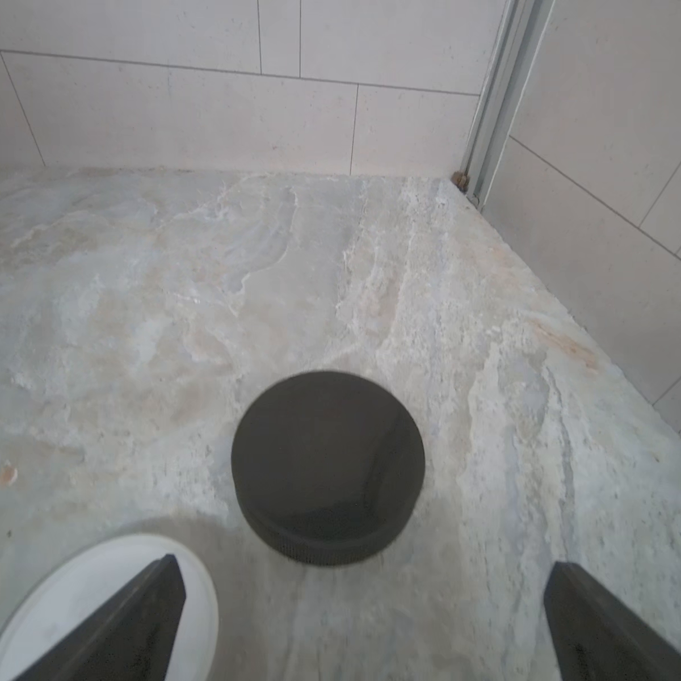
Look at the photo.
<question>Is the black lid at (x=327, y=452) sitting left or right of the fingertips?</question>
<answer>I'm going with left.</answer>
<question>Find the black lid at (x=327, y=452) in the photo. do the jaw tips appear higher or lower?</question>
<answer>The jaw tips are lower in the photo.</answer>
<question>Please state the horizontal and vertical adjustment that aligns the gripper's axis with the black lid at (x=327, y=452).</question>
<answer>The gripper should go 0.017 metres left and 0.023 metres down.</answer>
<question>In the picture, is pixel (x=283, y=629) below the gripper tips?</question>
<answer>Yes.</answer>
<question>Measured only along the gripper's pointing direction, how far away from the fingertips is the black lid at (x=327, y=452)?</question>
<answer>Looks like 0.073 metres.</answer>
